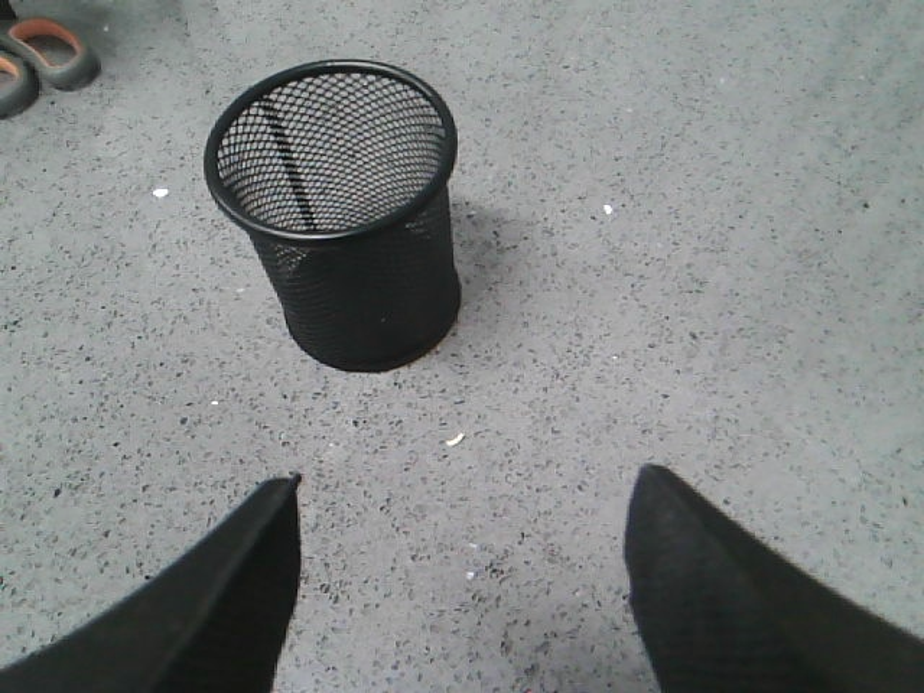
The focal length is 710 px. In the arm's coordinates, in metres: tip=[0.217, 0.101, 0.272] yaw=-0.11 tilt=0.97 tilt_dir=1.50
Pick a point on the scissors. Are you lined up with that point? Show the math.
Scissors: pixel (23, 58)
Going straight down, the gripper lands at: (501, 685)
Error right in the image ≈ -0.263 m
Error up in the image ≈ 0.340 m
Image right, in the arm's axes = (cos(yaw), sin(yaw)) = (cos(-0.11), sin(-0.11)) = (0.994, -0.110)
Image up, in the arm's axes = (-sin(yaw), cos(yaw)) = (0.110, 0.994)
Move = error right · image right + error up · image up = -0.263 · (0.994, -0.110) + 0.340 · (0.110, 0.994) = (-0.224, 0.367) m
Target = tip + move = (0.217, 0.101) + (-0.224, 0.367) = (-0.007, 0.468) m
Length of the move = √((-0.224)² + 0.367²) = 0.430 m
Lined up (within 0.02 m)? 0.430 ≥ 0.02, so no
